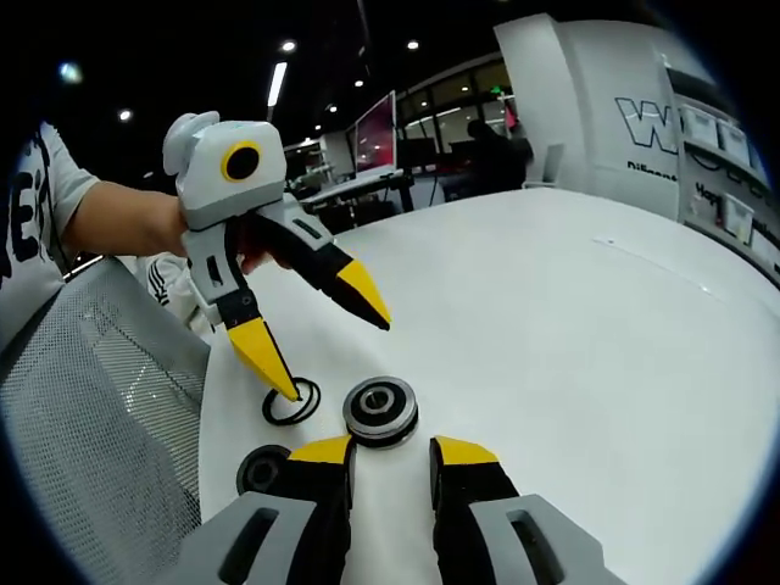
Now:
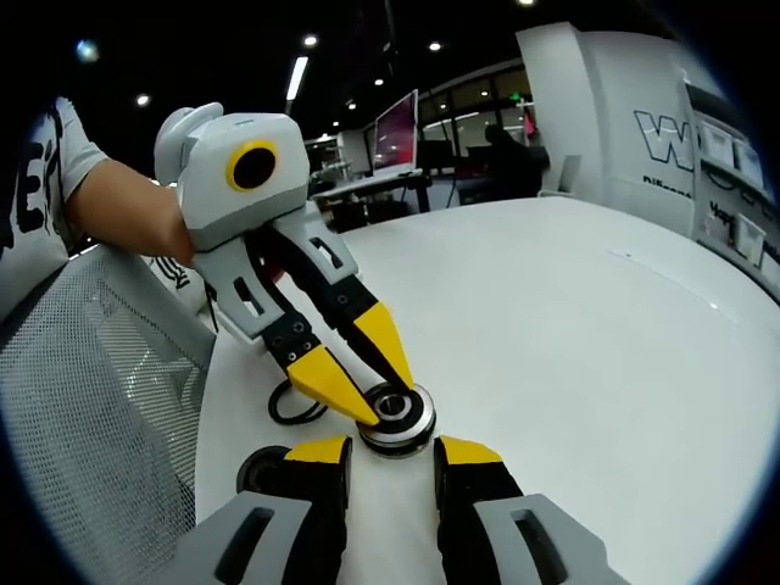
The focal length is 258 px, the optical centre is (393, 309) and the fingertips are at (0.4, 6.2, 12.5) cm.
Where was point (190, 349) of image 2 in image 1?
[186, 361]
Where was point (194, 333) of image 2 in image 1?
[189, 345]
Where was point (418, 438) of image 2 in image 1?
[402, 429]
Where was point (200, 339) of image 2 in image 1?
[195, 352]
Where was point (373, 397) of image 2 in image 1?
[359, 393]
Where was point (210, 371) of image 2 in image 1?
[206, 378]
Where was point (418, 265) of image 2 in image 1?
[402, 264]
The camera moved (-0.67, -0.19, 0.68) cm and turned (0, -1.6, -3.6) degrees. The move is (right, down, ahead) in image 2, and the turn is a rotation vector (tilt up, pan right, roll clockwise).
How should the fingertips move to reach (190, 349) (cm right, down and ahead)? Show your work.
Same point in image 1: (186, 361)
Lens distortion: too large to triangulate
Depth by eye: about 21.3 cm
Right of the camera: about -21.9 cm
Down from the camera: about 4.3 cm
From the fingertips = (right, down, depth) - fingertips = (-21.9, 4.3, 21.3) - (0.4, 6.2, 12.5) = (-22.3, -1.9, 8.8) cm
Would closing now pinch that exact spot? no
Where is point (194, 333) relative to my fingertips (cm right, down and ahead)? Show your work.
Same point in image 1: (189, 345)
Lens distortion: too large to triangulate
Depth by eye: about 23.1 cm
Right of the camera: about -22.9 cm
Down from the camera: about 2.8 cm
From the fingertips = (right, down, depth) - fingertips = (-22.9, 2.8, 23.1) - (0.4, 6.2, 12.5) = (-23.3, -3.4, 10.6) cm
Would closing now pinch that exact spot? no
